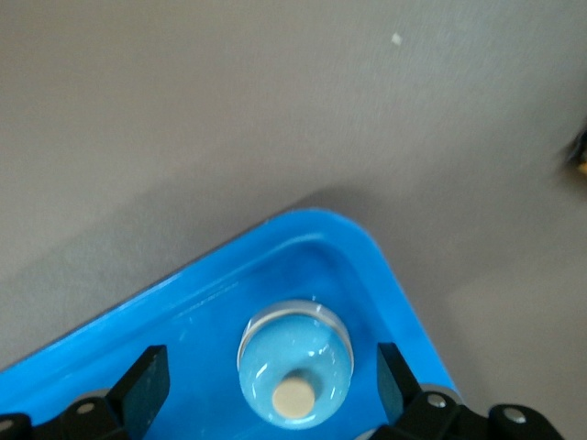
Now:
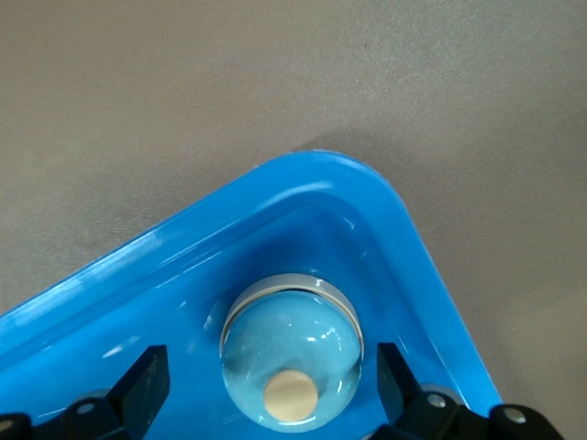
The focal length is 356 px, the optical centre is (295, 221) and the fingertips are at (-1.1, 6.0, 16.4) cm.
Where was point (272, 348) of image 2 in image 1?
[279, 360]
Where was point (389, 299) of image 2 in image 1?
[372, 318]
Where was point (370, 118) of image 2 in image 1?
[354, 176]
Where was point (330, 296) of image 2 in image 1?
[325, 318]
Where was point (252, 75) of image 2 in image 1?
[264, 146]
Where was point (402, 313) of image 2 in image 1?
[379, 327]
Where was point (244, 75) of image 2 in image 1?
[257, 145]
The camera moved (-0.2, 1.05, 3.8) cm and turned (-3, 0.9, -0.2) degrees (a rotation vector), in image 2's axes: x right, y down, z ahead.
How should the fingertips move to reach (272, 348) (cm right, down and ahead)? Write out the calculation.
In image 1: (279, 360)
Lens distortion: small
Corrected for the turn = (279, 360) rotated by (3, -0.9, 0.2) degrees = (273, 339)
Shift in y = 339 − 348 = -9 px, too small to triangulate
Estimated depth ≈ 12.9 cm
Right of the camera = (x − centre x) × depth / focal length = (272 − 295) × 12.9 / 356 = -0.8 cm
Down from the camera = (y − centre y) × depth / focal length = (348 − 221) × 12.9 / 356 = 4.6 cm
From the fingertips = (right, down, depth) − fingertips = (-0.8, 4.6, 12.9) − (-1.1, 6.0, 16.4) = (0.3, -1.4, -3.5) cm
Between the fingers? maybe
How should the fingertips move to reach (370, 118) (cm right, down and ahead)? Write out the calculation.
In image 1: (354, 176)
Lens distortion: small
Corrected for the turn = (354, 176) rotated by (3, -0.9, 0.2) degrees = (349, 157)
Shift in y = 157 − 118 = 39 px
Pixels from centre = 157 − 221 = -64 px
Depth = (focal length × move down − pixels from centre × move ahead) / shift = (356 × 1.05 − (-64) × 3.8) / 39 = (373.8 − (-243.2)) / 39 = 617 / 39 = 15.8 cm
Right of the camera = (x − centre x) × depth / focal length = (370 − 295) × 15.8 / 356 = 3.3 cm
Down from the camera = (y − centre y) × depth / focal length = (118 − 221) × 15.8 / 356 = -4.6 cm
From the fingertips = (right, down, depth) − fingertips = (3.3, -4.6, 15.8) − (-1.1, 6.0, 16.4) = (4.4, -10.6, -0.6) cm
Between the fingers? no
